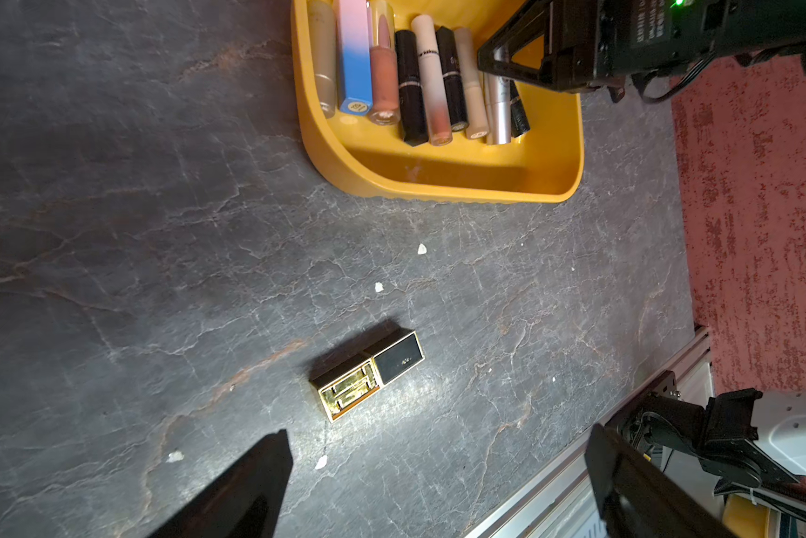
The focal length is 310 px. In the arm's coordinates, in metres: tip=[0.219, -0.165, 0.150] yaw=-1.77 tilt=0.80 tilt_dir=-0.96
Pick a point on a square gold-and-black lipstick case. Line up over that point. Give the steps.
Square gold-and-black lipstick case: at (350, 382)
Spot straight below the gripper: (315, 364)
Gap right in the image ≈ 0.017 m
Gap up in the image ≈ -0.009 m
Image right, in the arm's axes = (cos(yaw), sin(yaw)) = (cos(-1.77), sin(-1.77)) = (-0.198, -0.980)
Image up, in the arm's axes = (-sin(yaw), cos(yaw)) = (0.980, -0.198)
Move = gap right × image right + gap up × image up = 0.017 × (-0.198, -0.980) + (-0.009) × (0.980, -0.198) = (-0.012, -0.015) m
Target = tip + move = (0.219, -0.165) + (-0.012, -0.015) = (0.207, -0.180) m
Distance to move = √((-0.012)² + (-0.015)²) = 0.019 m
Lined up to begin with (within 0.02 m)? 0.019 < 0.02, so yes
